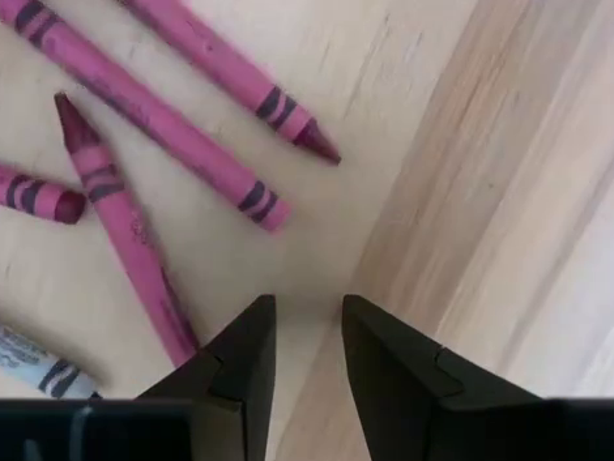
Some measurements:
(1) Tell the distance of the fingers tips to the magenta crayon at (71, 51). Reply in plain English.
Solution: Straight-line range from the fingertips to the magenta crayon at (71, 51): 8 cm.
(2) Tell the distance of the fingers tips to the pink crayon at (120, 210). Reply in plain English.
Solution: Straight-line range from the fingertips to the pink crayon at (120, 210): 5 cm.
